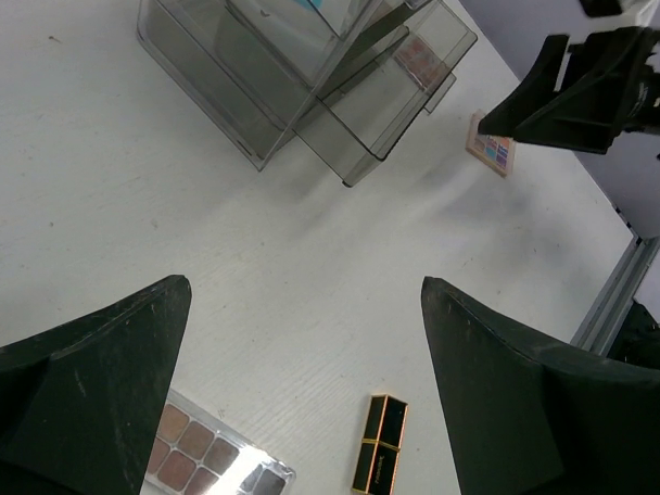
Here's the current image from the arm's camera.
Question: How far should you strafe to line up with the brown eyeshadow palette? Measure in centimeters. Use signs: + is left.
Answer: 7.5

